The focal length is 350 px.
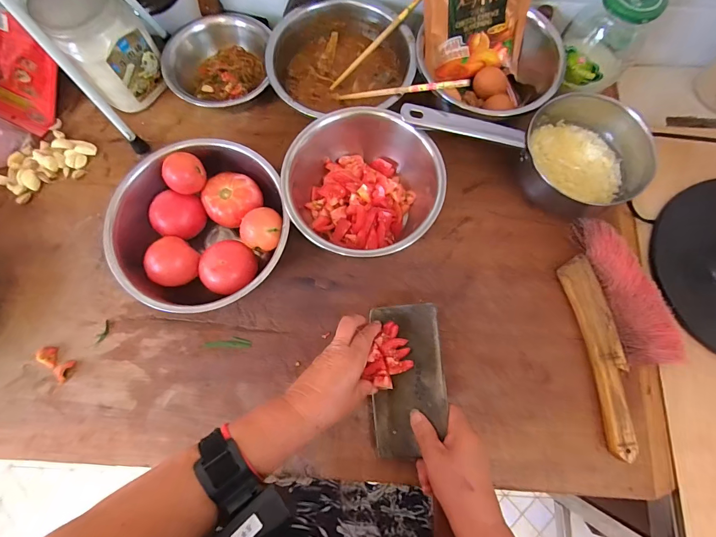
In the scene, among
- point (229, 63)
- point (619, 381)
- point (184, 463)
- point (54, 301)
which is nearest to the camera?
point (184, 463)

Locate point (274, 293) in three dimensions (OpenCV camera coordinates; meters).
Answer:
(-0.114, 0.033, 0.477)

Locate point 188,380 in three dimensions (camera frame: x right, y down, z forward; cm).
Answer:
(-21.5, 14.3, 44.6)

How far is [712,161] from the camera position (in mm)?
483

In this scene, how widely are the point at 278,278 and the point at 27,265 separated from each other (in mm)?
349

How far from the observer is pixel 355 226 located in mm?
466

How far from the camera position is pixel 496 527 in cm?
32.0

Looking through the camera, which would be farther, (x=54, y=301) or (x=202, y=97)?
(x=202, y=97)

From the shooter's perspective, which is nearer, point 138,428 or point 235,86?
point 138,428

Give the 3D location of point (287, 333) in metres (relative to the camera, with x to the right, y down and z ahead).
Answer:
(-0.094, 0.087, 0.468)

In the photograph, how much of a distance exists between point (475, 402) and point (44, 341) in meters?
0.563

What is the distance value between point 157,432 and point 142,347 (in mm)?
109

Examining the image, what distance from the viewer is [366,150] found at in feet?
1.705

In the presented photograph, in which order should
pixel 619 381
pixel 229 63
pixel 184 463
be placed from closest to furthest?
1. pixel 184 463
2. pixel 619 381
3. pixel 229 63

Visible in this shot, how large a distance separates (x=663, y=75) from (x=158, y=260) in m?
0.847

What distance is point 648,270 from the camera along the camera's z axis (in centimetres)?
47.8

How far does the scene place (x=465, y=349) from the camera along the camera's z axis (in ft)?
1.498

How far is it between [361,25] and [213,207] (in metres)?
0.350

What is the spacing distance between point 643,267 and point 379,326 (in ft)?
1.231

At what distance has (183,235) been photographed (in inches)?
18.30

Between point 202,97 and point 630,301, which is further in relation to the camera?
point 202,97

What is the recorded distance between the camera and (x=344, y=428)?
43.2 cm

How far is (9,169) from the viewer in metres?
0.501
